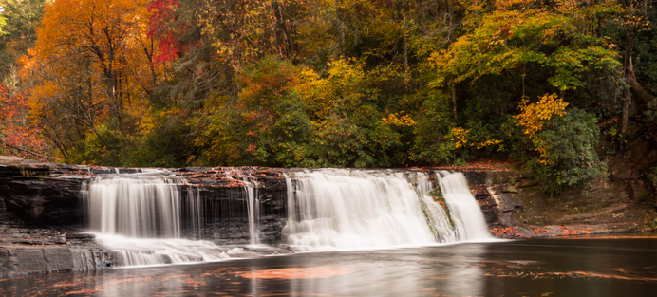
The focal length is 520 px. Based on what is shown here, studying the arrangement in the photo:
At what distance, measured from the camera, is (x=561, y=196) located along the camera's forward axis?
1797 cm

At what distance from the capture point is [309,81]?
22.7m

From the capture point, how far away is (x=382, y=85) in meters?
23.9

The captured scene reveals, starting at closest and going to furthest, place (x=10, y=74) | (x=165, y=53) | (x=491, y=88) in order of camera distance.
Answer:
(x=491, y=88)
(x=165, y=53)
(x=10, y=74)

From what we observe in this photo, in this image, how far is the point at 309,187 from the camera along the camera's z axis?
1568cm

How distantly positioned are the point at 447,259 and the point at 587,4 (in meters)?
11.8

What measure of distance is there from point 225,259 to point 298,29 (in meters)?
16.0

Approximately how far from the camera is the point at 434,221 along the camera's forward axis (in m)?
16.8

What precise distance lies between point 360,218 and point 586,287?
921 cm

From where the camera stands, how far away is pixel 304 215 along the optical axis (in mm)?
15341

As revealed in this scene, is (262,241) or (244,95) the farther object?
(244,95)

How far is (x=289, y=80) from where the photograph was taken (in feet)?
71.0

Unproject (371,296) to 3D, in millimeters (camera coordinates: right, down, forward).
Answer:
(600, 2042, 7107)

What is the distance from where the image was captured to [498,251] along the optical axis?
12722 mm

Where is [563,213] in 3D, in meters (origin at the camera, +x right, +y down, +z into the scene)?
(8.25, 2.26, 17.84)

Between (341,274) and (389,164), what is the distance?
43.5 ft

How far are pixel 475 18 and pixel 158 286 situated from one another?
16446mm

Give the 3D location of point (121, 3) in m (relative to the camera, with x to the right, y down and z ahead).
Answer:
(-11.16, -7.82, 29.13)

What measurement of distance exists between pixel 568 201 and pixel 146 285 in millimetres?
14737

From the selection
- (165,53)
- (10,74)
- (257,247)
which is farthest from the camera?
(10,74)

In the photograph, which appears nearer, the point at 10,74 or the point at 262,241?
the point at 262,241

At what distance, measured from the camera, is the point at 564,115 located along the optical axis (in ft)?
57.3

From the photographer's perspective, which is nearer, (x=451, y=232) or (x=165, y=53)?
(x=451, y=232)
